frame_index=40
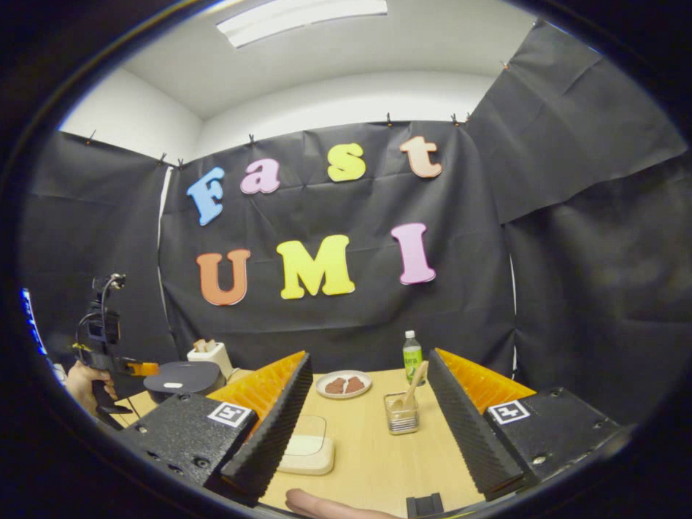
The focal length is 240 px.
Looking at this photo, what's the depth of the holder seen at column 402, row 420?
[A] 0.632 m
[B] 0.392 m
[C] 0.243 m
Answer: B
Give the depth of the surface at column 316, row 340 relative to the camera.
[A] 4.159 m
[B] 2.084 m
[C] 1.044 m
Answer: C
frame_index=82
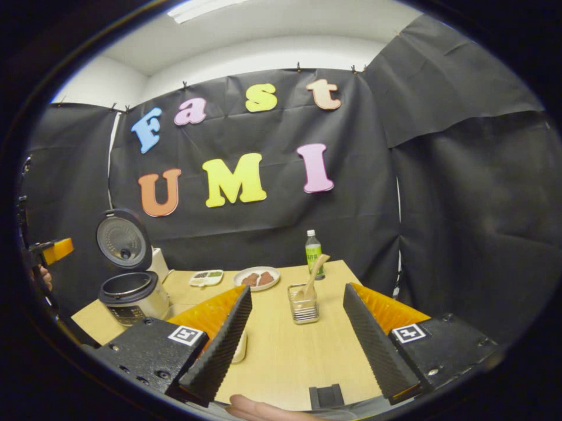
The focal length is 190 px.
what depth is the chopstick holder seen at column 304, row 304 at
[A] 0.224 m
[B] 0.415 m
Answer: B
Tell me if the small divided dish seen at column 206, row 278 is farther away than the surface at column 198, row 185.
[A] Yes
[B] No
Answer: B
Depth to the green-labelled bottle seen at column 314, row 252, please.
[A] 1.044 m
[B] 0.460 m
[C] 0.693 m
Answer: C
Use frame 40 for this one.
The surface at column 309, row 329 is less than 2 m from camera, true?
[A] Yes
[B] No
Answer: A
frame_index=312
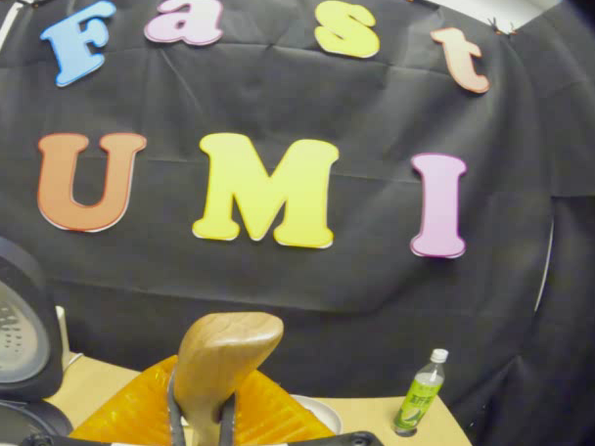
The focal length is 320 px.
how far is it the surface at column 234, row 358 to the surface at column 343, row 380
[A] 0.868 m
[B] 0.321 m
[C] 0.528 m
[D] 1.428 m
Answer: A
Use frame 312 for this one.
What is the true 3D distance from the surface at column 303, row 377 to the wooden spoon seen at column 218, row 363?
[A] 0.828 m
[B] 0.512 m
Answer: A
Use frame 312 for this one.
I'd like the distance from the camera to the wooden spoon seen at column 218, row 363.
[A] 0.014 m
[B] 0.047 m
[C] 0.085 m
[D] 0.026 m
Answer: C
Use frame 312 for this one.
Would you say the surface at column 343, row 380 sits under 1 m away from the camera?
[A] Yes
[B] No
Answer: A
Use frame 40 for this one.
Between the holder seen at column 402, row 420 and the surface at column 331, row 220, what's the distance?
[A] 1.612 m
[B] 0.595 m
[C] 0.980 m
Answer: C
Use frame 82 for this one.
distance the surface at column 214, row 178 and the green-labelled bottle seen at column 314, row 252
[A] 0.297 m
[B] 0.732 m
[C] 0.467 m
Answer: B
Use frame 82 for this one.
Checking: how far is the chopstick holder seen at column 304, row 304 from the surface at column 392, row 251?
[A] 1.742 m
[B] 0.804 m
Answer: B
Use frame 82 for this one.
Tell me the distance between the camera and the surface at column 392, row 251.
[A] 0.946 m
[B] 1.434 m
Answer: A
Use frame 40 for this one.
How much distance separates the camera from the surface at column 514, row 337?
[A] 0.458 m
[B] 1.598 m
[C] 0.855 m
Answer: C
